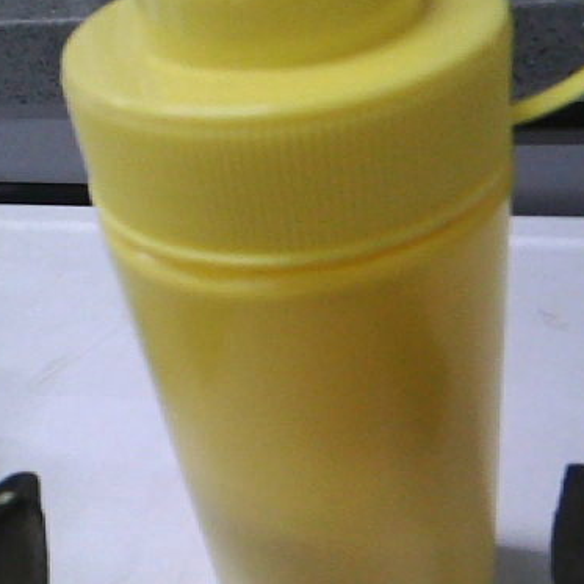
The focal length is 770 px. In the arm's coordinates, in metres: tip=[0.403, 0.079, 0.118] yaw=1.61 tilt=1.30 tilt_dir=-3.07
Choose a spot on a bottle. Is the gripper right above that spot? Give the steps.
Bottle: at (293, 121)
Spot straight below the gripper: (320, 527)
Gap right in the picture ≈ 0.005 m (measured in the arm's xy plane; from this camera angle, the point appears left of the landing spot)
Gap up in the picture ≈ 0.004 m
Picture right, in the arm's axes = (cos(yaw), sin(yaw)) = (cos(1.61), sin(1.61)) = (-0.039, 0.999)
Picture up, in the arm's axes = (-sin(yaw), cos(yaw)) = (-0.999, -0.039)
Move = gap right · picture right + gap up · picture up = 0.005 · (-0.039, 0.999) + 0.004 · (-0.999, -0.039) = (-0.004, 0.005) m
New position = tip + move = (0.403, 0.079) + (-0.004, 0.005) = (0.399, 0.084) m
Distance to move = √((-0.004)² + 0.005²) = 0.006 m
Lined up (within 0.02 m)? 0.006 < 0.02, so yes
